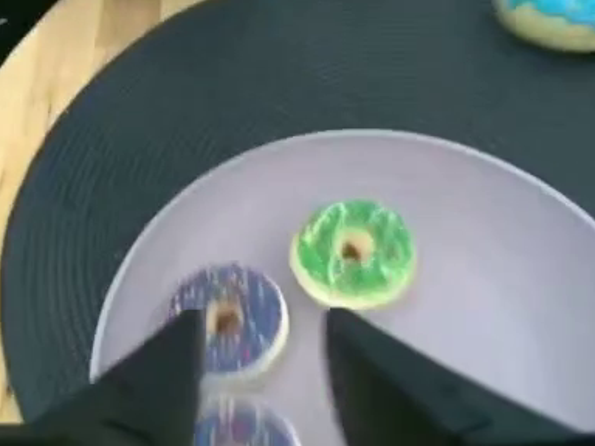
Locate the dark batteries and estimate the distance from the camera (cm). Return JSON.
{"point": null, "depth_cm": null}
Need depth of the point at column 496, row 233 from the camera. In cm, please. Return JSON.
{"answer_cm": 20.9}
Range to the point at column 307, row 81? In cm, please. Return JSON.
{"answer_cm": 28.2}
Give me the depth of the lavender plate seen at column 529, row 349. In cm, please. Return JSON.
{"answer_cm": 19.1}
